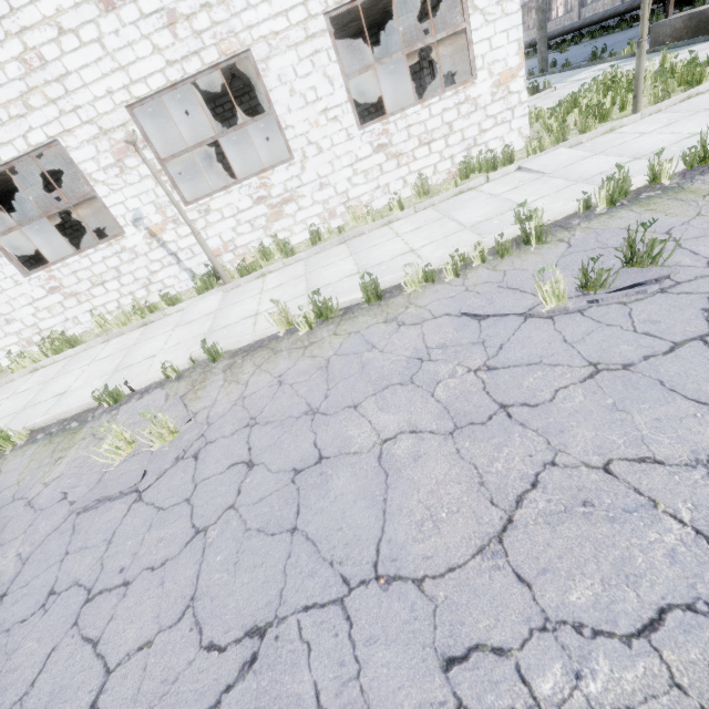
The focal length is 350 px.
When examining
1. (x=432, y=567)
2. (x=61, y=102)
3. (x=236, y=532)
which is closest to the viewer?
(x=432, y=567)

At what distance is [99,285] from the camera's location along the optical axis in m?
9.23

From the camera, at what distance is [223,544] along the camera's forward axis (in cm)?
281

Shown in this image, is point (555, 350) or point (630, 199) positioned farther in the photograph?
point (630, 199)

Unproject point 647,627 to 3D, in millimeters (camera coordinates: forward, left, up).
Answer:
(1642, -1357, -1265)

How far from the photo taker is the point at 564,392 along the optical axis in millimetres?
2807

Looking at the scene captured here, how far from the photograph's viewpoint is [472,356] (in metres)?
3.52

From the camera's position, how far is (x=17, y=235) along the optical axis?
50.9 feet

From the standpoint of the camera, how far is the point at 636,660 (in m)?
1.57

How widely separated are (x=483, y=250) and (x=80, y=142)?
874 cm

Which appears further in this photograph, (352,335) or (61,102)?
(61,102)

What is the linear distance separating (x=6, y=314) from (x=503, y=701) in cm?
1272

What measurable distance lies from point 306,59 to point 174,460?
8212 millimetres

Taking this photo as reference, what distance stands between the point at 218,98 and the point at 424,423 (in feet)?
56.8

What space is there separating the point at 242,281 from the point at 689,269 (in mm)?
7481

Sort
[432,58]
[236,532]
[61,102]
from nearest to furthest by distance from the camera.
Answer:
[236,532], [61,102], [432,58]

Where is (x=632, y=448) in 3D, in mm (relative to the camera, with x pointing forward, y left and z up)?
(2293, -1795, -605)

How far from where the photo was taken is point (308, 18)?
23.3 feet

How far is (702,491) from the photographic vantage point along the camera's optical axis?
198cm

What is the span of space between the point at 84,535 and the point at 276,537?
2197mm

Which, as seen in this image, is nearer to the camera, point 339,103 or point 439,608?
point 439,608

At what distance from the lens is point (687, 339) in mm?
2793

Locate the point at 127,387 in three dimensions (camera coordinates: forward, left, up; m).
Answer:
(5.53, 3.53, -0.51)
